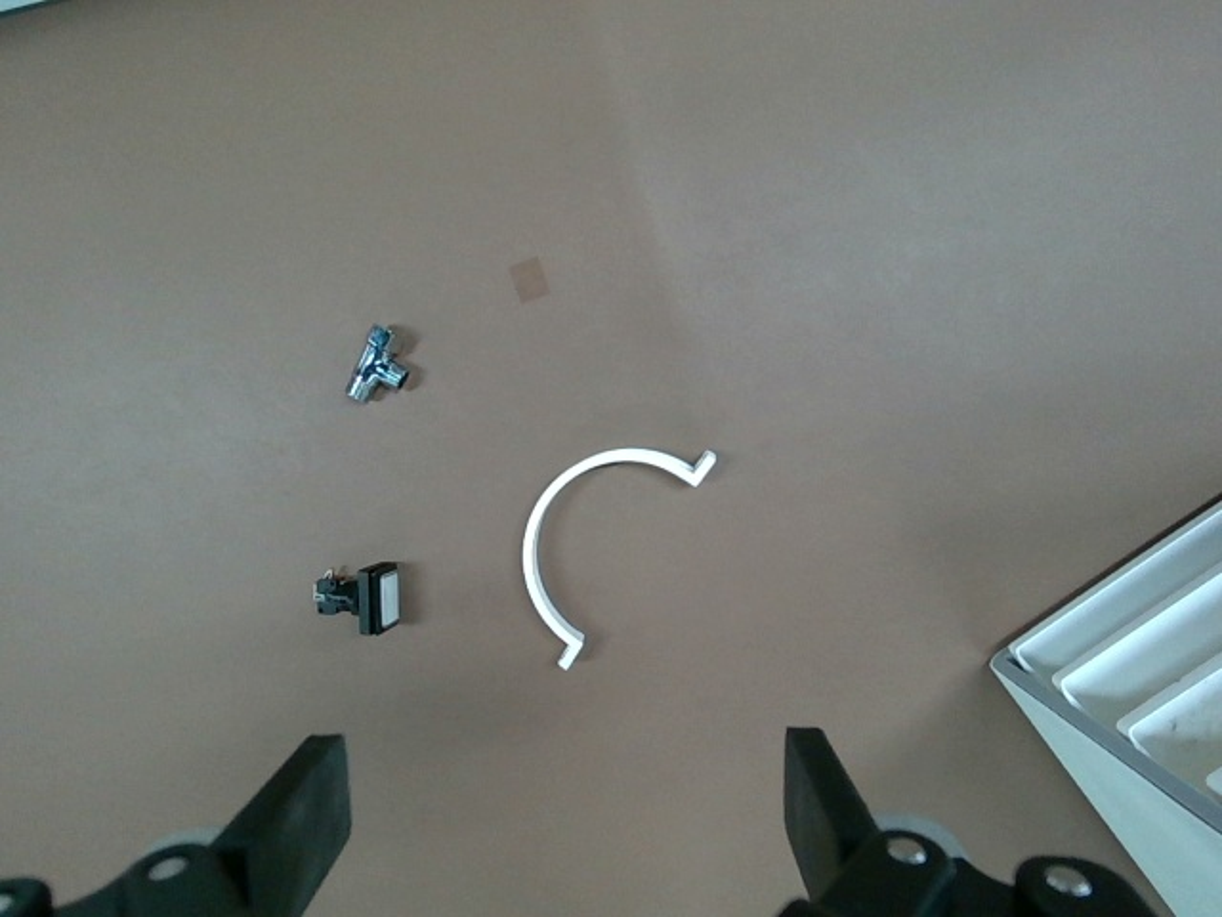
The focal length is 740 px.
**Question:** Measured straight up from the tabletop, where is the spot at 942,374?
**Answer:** 0 mm

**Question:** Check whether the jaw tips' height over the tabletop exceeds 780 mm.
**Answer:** No

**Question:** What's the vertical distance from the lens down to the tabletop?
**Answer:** 570 mm

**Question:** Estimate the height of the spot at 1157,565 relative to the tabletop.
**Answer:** 21 mm

